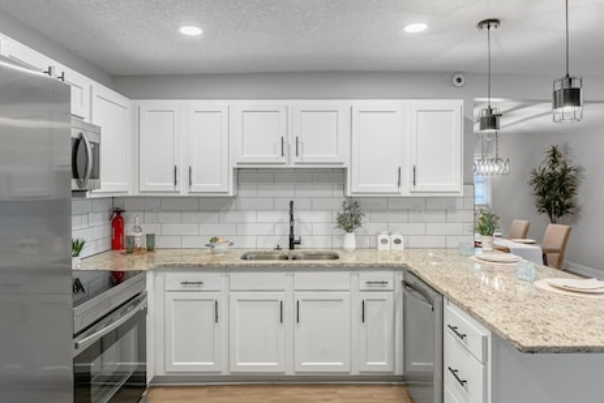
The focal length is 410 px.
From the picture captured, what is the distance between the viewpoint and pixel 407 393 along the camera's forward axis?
3021 mm

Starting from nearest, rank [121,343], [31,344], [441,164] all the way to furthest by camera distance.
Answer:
[31,344] → [121,343] → [441,164]

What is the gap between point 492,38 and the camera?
2.80m

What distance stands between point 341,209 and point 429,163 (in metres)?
0.86

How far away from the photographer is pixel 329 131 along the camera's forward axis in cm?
340

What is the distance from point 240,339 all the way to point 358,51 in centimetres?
233

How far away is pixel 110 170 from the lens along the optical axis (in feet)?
9.96

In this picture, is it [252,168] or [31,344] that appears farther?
[252,168]

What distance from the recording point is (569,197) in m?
6.97

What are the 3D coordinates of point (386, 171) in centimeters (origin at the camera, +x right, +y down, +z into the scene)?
(71, -25, 341)

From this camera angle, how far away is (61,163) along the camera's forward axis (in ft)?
4.75

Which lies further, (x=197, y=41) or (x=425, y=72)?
(x=425, y=72)

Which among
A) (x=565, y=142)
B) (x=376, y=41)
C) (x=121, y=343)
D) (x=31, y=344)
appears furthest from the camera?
(x=565, y=142)

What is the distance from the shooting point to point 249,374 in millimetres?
3157

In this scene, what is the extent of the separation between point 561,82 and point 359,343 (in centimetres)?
217

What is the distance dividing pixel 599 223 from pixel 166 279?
6659mm

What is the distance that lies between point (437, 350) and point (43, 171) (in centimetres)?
209

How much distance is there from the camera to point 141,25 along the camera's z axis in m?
2.56

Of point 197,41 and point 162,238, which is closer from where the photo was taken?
point 197,41

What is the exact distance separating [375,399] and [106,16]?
3.05 m

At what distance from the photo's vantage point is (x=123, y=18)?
246 centimetres

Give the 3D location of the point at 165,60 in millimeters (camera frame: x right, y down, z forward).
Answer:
(-1101, -1137, 3290)

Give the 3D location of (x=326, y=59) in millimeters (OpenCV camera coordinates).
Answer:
(200, -1144, 3263)
